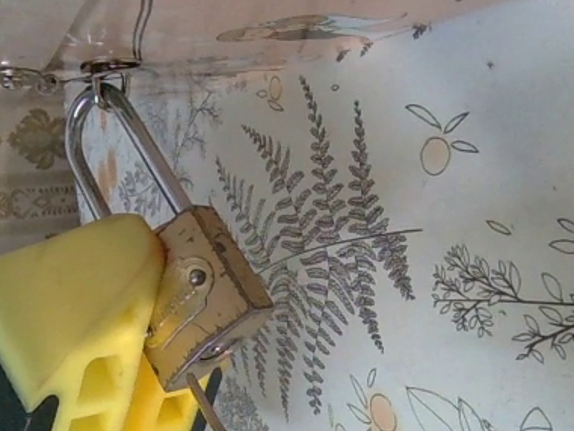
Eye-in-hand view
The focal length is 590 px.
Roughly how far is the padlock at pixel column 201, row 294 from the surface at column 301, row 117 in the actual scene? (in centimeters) 7.6
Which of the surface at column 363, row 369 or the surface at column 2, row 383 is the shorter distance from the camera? surface at column 2, row 383
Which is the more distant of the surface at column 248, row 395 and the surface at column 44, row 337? surface at column 248, row 395
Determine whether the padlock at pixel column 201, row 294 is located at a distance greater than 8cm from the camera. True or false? True.
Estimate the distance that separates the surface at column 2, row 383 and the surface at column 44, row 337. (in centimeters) 1.2
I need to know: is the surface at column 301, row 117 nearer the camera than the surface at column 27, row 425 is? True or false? False.
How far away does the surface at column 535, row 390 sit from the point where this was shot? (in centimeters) 10.6
